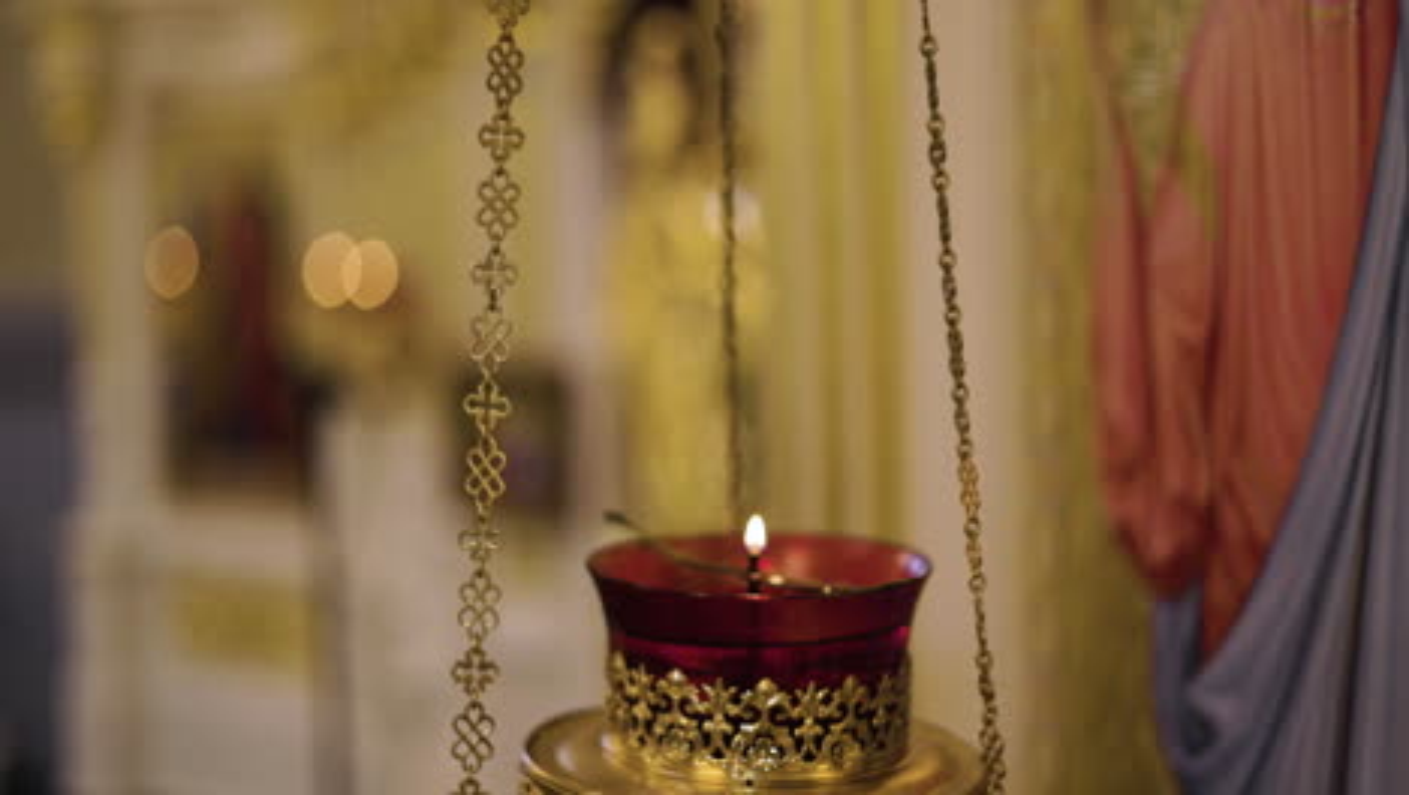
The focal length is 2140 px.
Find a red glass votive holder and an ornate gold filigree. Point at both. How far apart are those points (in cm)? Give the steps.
Red glass votive holder: at (769, 624), depth ≈ 59.2 cm
Ornate gold filigree: at (757, 727), depth ≈ 59.2 cm
Offset across the image ≈ 2.9 cm
Depth offset = 59.2 − 59.2 = 0.0 cm
Distance = √(offset across the image² + depth offset²) = √(2.9² + 0.0²) = 2.9 cm
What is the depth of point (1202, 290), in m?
0.677
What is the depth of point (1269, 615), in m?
0.637
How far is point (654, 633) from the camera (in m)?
0.603
